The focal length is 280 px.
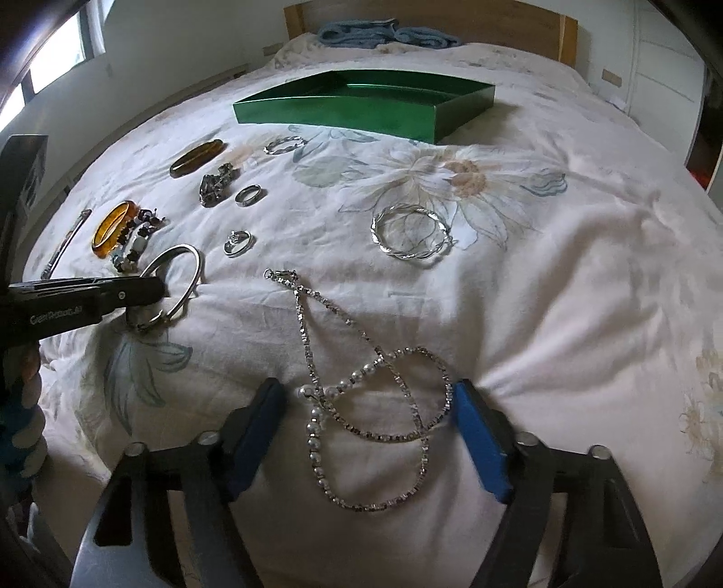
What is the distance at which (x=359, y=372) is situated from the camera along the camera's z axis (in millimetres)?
101

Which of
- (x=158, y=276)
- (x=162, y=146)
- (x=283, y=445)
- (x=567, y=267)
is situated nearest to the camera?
(x=283, y=445)

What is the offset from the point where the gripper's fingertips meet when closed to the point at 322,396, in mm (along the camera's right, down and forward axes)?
(-17, -5, -32)

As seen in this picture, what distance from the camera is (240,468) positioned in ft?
0.210

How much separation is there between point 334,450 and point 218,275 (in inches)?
4.14

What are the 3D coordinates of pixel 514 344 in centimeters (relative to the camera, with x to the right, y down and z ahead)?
(5.8, 1.4, 10.0)

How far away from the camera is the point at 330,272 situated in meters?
0.125

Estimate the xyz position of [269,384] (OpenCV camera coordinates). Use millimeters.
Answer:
(-36, 28, 94)

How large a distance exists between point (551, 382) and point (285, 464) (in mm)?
104

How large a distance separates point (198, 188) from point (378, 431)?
0.243 metres

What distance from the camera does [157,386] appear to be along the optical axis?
0.102 m

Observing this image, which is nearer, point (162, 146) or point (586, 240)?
point (586, 240)

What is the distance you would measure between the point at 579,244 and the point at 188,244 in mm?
238

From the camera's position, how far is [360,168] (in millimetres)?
177

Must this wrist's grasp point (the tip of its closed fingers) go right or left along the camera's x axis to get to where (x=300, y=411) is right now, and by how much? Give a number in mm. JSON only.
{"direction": "left", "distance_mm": 26}

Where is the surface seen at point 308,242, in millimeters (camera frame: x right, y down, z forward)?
(-30, -34, 138)

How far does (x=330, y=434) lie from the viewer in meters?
0.090

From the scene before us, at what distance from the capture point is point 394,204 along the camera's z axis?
14.8cm

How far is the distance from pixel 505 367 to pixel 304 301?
0.284 ft

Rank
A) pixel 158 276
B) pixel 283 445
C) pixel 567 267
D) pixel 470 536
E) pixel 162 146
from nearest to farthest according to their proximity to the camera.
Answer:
pixel 470 536 → pixel 283 445 → pixel 567 267 → pixel 158 276 → pixel 162 146

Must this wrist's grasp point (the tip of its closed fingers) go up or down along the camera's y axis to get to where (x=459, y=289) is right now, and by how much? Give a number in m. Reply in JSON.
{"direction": "up", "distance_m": 0.045}

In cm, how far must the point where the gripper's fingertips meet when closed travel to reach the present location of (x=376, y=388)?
3.3

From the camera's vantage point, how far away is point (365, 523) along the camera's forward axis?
72 millimetres

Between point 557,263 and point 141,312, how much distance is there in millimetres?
233

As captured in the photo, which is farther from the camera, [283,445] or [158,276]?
[158,276]

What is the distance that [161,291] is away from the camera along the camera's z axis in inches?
5.22
